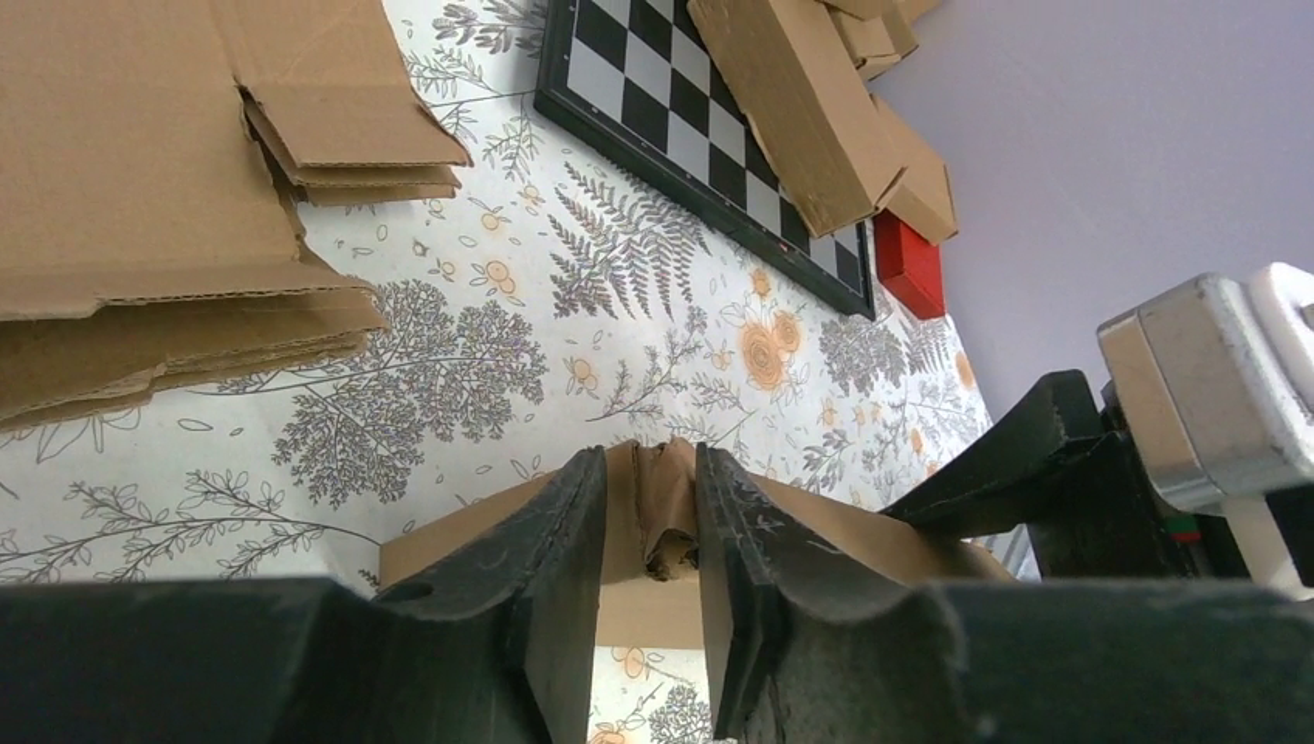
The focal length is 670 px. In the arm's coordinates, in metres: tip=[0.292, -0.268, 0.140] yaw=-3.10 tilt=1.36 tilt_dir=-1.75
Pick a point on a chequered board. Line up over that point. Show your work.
Chequered board: at (631, 86)
Going straight down, the gripper lands at: (650, 462)
Error right in the picture ~ 0.085 m (measured in the arm's xy plane; from this camera angle, the point appears left of the landing spot)
Error up in the picture ~ 0.254 m
Picture right, in the arm's axes = (cos(yaw), sin(yaw)) = (cos(-3.10), sin(-3.10)) = (-0.999, -0.042)
Picture up, in the arm's axes = (-sin(yaw), cos(yaw)) = (0.042, -0.999)
Move = error right * picture right + error up * picture up = 0.085 * (-0.999, -0.042) + 0.254 * (0.042, -0.999) = (-0.074, -0.257) m
Goal = tip + move = (0.292, -0.268) + (-0.074, -0.257) = (0.218, -0.525) m
Length of the move = sqrt((-0.074)**2 + (-0.257)**2) = 0.267 m
Already lined up (within 0.02 m)? 0.267 >= 0.02, so no
